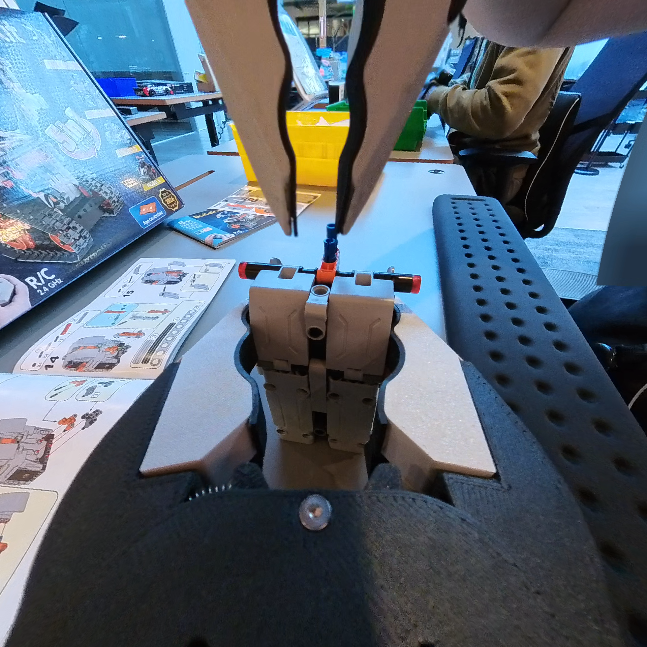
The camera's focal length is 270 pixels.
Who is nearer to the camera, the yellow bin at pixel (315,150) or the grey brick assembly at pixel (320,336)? the grey brick assembly
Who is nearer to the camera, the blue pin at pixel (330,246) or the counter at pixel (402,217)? the blue pin
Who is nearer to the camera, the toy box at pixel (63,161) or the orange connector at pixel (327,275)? the orange connector
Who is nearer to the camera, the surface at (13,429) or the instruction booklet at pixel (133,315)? the surface at (13,429)
